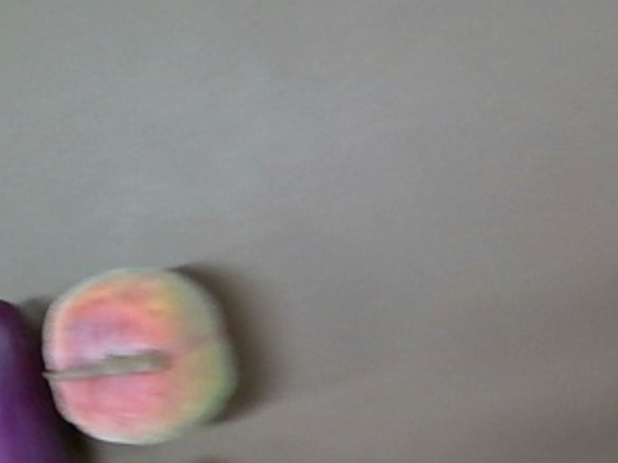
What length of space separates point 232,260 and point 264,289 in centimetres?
2.1

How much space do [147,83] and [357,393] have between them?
0.18 meters

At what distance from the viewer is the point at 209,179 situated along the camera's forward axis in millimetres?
404

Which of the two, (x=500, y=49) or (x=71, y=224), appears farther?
(x=71, y=224)

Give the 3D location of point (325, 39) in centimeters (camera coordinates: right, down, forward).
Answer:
(0.9, -8.8, 38.7)

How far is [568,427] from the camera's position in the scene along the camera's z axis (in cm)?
36.8

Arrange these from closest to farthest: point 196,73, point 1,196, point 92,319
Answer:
point 92,319, point 196,73, point 1,196

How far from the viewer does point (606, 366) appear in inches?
14.29

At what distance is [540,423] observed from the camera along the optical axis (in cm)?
37.1

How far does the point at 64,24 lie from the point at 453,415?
10.27 inches

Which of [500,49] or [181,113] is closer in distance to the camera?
[500,49]

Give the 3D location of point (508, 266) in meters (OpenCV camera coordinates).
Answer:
(0.092, 0.016, 0.372)

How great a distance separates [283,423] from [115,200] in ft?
0.44

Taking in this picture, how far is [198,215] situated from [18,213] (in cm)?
9.1

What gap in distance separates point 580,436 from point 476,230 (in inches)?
4.29

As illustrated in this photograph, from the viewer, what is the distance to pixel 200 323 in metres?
0.36

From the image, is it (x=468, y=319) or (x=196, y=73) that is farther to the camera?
(x=196, y=73)

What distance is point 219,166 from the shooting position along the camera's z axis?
40.3cm

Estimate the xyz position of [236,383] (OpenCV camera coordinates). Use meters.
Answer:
(-0.035, 0.074, 0.406)

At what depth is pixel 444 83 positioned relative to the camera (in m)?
0.38

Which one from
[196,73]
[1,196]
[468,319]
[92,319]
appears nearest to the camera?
[92,319]

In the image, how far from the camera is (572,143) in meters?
0.36

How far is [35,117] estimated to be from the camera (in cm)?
42.3
